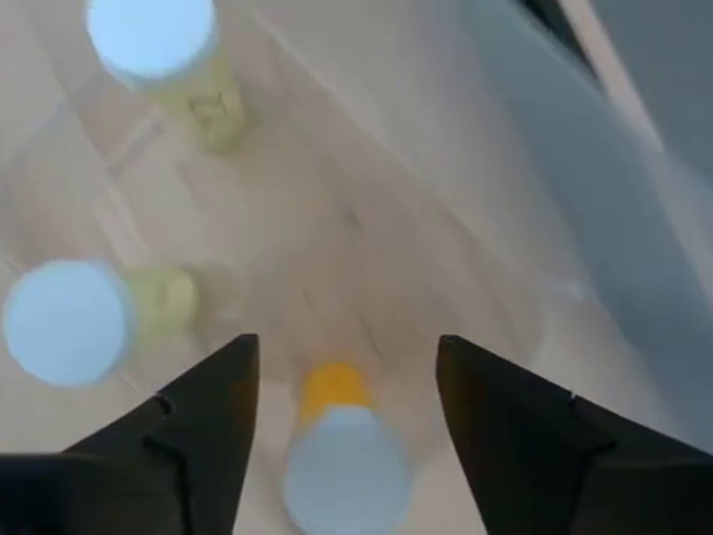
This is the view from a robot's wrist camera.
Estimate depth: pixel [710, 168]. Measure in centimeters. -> 17.5 cm
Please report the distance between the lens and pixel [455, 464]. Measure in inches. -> 6.6 in
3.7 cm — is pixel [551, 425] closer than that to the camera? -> nope
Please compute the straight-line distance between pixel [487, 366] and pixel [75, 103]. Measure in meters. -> 0.162 m
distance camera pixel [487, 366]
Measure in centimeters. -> 8.9 cm
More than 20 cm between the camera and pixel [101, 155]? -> nope
